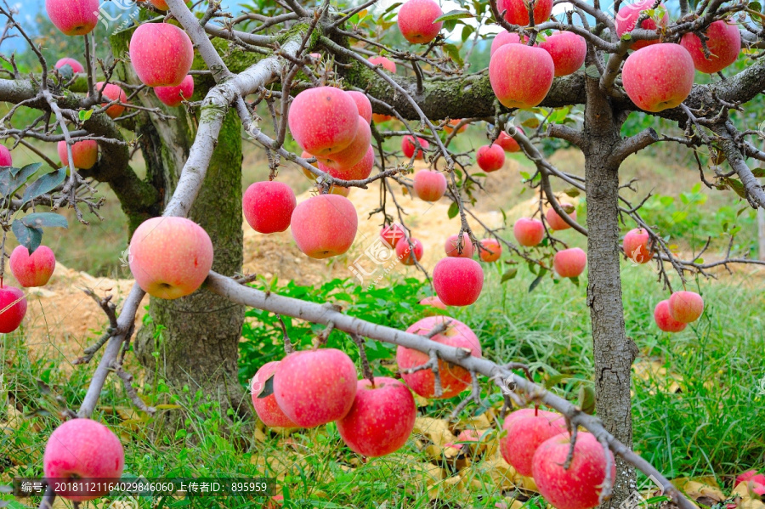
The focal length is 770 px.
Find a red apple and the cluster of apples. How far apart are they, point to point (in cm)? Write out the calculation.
Red apple: at (445, 369), depth ≈ 77.1 cm
Cluster of apples: at (354, 398), depth ≈ 76.0 cm
Offset in the image plane ≈ 9.5 cm
Depth offset = 77.1 − 76.0 = 1.1 cm
Distance = √(offset in the image plane² + depth offset²) = √(9.5² + 1.1²) = 9.6 cm
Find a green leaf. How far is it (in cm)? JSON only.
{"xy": [45, 220], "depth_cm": 91.7}
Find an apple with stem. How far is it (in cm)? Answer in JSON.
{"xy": [170, 257], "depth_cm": 70.4}
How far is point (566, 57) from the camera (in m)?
1.156
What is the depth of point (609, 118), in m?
1.237
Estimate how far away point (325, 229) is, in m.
0.903
